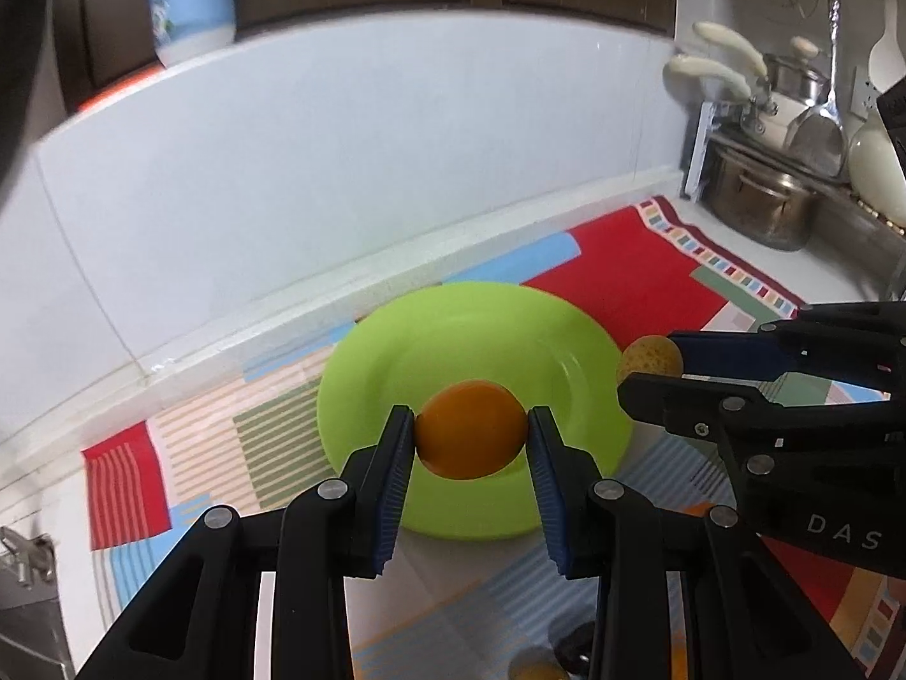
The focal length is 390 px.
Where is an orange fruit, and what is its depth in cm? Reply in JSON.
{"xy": [468, 432], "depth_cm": 10.7}
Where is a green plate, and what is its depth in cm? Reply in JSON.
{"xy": [525, 340], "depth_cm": 30.6}
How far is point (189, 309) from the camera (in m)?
0.237
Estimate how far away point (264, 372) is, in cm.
27.6
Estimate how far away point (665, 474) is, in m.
0.219
